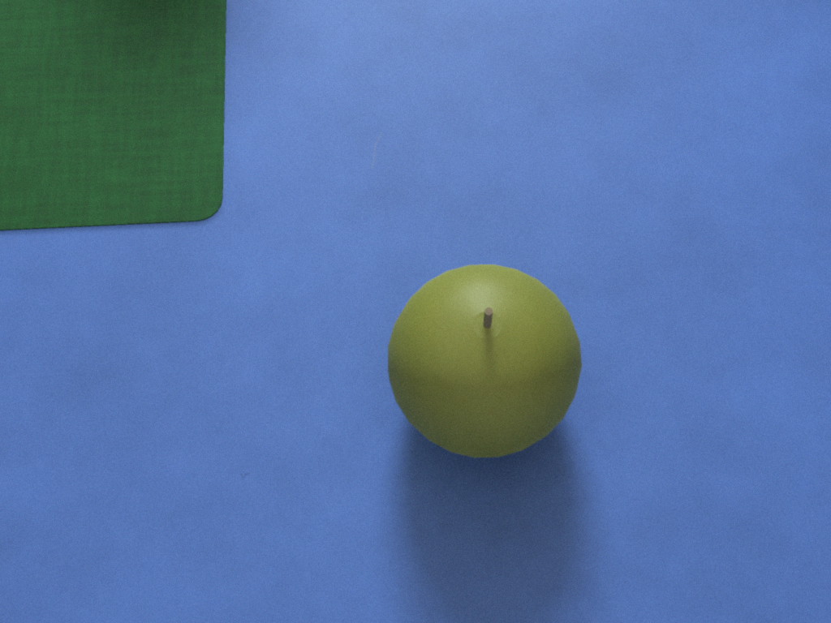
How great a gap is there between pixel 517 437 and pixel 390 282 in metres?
0.090

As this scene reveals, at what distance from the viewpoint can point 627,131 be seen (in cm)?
48.8

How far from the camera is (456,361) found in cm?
39.0

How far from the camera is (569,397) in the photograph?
1.332 feet

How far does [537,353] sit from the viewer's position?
0.392 m

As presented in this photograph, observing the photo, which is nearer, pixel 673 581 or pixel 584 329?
pixel 673 581

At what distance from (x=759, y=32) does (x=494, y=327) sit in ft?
0.648

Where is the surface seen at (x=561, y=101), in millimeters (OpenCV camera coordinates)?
(56, -81, 494)

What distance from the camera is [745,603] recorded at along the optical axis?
414 mm

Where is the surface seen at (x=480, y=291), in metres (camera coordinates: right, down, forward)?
(0.020, -0.006, 0.398)

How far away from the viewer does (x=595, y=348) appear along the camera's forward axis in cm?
45.1

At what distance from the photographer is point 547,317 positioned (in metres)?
0.398

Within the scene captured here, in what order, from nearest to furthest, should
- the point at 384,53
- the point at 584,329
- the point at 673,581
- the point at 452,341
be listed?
the point at 452,341
the point at 673,581
the point at 584,329
the point at 384,53

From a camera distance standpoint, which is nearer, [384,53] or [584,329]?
[584,329]

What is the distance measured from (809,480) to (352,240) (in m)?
0.181

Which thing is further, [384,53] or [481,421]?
[384,53]

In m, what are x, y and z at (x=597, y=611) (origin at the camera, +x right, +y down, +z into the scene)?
(0.059, 0.097, 0.414)

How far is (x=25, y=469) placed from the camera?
43.6 centimetres

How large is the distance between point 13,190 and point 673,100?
253mm

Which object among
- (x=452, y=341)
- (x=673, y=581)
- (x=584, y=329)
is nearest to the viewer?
(x=452, y=341)

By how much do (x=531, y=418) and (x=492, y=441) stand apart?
14 millimetres

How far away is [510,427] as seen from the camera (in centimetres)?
39.5

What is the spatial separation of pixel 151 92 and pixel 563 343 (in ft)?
0.663
